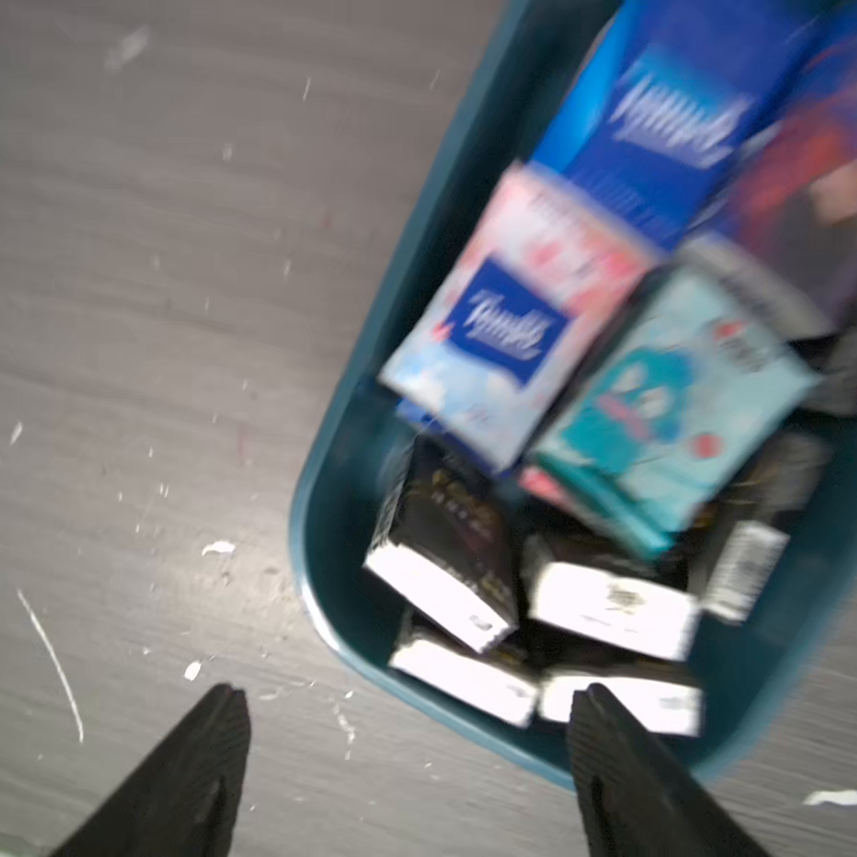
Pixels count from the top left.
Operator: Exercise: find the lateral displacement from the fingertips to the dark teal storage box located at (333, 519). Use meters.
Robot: left 0.032
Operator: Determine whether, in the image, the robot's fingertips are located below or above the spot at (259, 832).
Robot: above
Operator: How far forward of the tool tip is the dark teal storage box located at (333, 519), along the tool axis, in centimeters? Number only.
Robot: 7.7
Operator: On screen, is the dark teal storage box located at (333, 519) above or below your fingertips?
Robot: above
